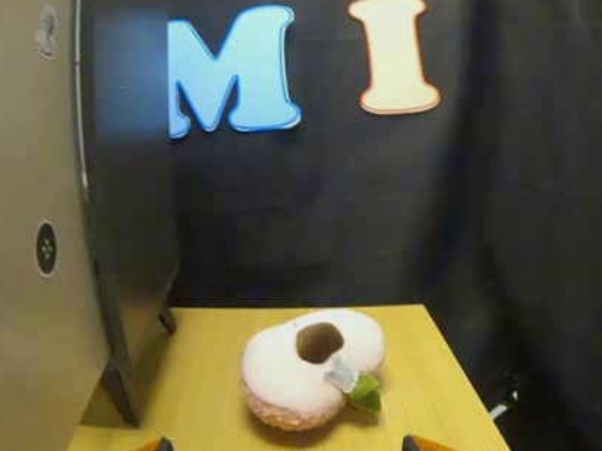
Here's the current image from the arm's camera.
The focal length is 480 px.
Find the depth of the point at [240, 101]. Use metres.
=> About 0.83 m.
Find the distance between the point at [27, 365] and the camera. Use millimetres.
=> 257 mm.
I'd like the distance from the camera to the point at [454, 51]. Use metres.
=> Roughly 0.85 m.
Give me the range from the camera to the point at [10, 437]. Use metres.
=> About 0.21 m.
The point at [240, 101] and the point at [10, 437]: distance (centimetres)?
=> 74 cm
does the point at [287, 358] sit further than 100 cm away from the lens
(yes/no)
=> No
